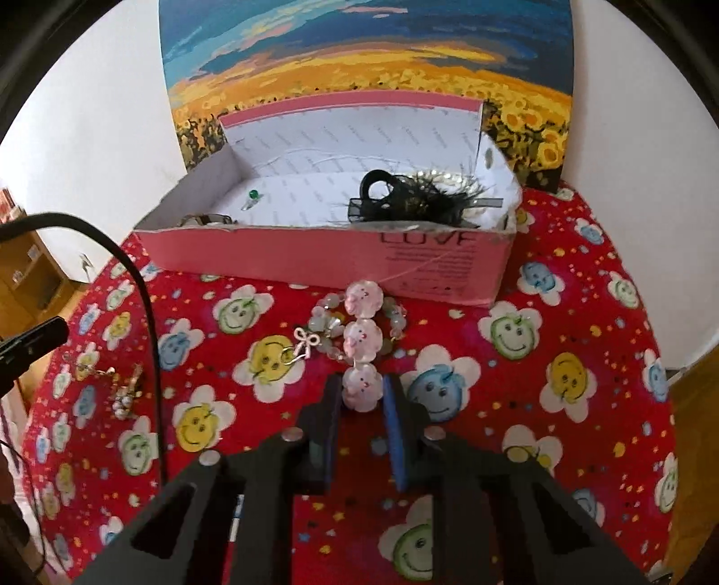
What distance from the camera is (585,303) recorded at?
5.56 inches

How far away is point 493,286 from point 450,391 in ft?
0.197

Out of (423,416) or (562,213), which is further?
(562,213)

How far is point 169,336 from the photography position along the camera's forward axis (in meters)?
0.159

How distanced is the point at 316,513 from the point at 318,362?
0.075 meters

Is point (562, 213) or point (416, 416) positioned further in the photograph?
point (562, 213)

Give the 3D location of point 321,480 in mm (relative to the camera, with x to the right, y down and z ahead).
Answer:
(-11, 46, 65)

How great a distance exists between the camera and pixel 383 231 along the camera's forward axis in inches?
4.71

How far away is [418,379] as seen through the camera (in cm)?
12.9

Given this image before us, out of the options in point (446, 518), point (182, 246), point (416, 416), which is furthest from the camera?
point (182, 246)

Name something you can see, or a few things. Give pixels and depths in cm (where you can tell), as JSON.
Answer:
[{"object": "pink open box", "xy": [314, 257], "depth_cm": 14.4}, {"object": "black cable", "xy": [144, 290]}, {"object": "pink bead bracelet", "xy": [362, 335]}]

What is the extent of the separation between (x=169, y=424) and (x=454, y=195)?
216 millimetres

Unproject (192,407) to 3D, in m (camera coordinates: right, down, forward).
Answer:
(-0.094, 0.054, 0.127)

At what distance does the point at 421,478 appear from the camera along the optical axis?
2.55 inches

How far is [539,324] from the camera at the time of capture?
137 mm

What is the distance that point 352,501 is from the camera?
9.6 cm

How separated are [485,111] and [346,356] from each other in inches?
10.45

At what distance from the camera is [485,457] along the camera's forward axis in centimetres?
6.7
